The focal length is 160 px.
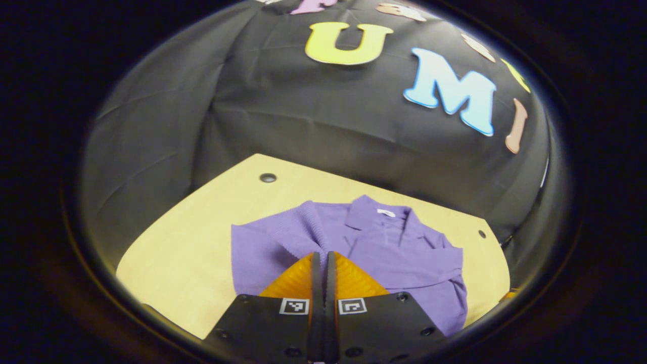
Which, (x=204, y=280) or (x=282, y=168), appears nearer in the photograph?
(x=204, y=280)

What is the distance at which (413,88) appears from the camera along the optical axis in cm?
39.9

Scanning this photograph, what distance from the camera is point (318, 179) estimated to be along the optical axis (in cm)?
55.9

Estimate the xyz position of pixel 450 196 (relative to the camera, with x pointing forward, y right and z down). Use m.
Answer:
(0.532, 0.537, 0.053)

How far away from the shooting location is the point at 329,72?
46.5cm

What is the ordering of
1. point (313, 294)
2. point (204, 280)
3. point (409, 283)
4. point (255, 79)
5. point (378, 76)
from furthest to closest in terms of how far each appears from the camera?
point (255, 79)
point (378, 76)
point (409, 283)
point (204, 280)
point (313, 294)

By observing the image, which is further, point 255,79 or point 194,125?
point 194,125

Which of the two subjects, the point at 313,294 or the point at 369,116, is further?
the point at 369,116

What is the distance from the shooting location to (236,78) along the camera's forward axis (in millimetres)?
551

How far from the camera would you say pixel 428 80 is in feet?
1.182

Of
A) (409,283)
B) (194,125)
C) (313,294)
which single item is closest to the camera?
(313,294)

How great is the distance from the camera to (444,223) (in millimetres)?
451

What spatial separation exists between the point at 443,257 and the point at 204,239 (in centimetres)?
54.7

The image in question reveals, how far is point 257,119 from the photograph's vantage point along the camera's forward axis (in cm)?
63.5

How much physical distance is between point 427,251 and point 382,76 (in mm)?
640

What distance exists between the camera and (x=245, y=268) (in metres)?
0.202

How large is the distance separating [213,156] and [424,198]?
1.192 meters

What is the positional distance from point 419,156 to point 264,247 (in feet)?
1.876

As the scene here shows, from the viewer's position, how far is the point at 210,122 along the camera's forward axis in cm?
72.4

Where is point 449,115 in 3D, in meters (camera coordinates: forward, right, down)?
(0.390, 0.447, -0.287)

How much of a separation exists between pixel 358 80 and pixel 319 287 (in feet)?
2.096

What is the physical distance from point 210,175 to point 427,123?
1.266 metres

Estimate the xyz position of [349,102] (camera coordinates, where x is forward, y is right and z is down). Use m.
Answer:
(0.501, 0.090, -0.336)
